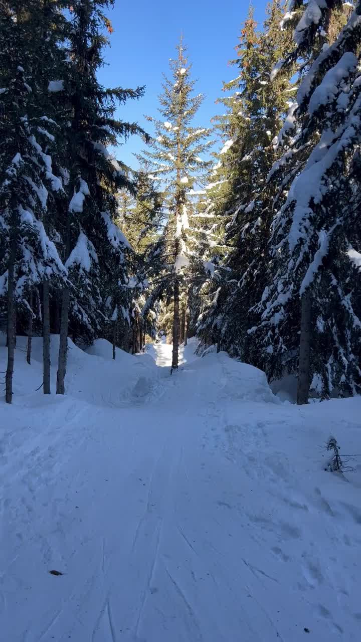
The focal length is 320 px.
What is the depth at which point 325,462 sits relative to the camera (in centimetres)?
514

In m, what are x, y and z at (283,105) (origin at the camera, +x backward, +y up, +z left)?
(-14.93, 10.03, -4.79)

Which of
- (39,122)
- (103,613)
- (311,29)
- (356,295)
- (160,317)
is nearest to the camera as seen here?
(103,613)

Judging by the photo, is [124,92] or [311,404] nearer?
[311,404]

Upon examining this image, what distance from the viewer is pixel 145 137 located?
40.0 ft

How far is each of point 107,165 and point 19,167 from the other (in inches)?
156

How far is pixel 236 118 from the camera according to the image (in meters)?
16.2

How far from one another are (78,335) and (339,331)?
623 inches

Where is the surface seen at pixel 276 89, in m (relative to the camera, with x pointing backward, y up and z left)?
(-14.86, 10.70, -4.44)

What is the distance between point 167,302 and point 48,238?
32.1ft

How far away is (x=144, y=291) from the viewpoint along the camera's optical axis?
1622cm

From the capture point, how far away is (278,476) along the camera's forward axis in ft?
16.9

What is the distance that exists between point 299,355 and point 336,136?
6.62m

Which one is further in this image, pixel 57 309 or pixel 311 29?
pixel 57 309

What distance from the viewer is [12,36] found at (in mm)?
8852

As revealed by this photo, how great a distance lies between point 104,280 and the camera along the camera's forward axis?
13.6m

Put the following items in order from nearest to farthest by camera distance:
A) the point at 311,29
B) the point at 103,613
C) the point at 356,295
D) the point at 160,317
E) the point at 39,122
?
1. the point at 103,613
2. the point at 311,29
3. the point at 39,122
4. the point at 356,295
5. the point at 160,317

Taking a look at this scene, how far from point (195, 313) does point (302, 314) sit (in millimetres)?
15412

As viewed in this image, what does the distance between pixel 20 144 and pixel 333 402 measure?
10.9m

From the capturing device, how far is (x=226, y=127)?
682 inches

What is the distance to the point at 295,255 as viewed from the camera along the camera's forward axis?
24.3 feet

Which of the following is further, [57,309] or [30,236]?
[57,309]

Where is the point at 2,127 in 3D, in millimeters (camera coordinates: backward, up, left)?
(-8906, 5359, 4928)
